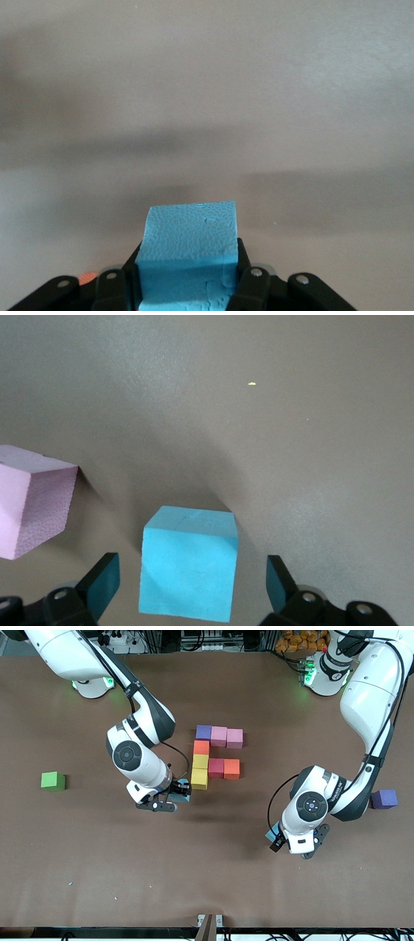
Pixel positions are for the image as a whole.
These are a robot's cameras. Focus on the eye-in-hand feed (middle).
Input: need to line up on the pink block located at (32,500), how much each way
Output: 10.7 centimeters to the left and 4.4 centimeters up should do it.
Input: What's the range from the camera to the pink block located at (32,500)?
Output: Roughly 16.6 centimeters from the viewpoint.
